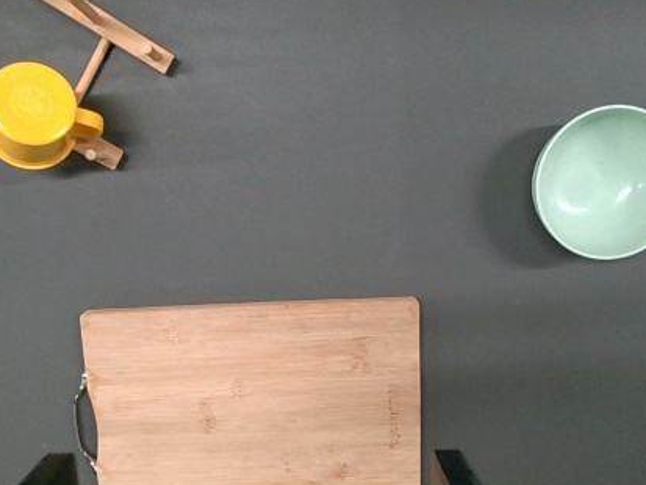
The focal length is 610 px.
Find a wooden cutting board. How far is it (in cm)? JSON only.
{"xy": [268, 415], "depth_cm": 60.7}
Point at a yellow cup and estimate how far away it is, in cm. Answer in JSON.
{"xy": [35, 121], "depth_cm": 47.1}
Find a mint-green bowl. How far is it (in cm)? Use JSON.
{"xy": [609, 185], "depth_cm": 57.2}
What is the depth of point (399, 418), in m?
0.606
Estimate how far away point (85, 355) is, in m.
0.598
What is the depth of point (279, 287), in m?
0.598
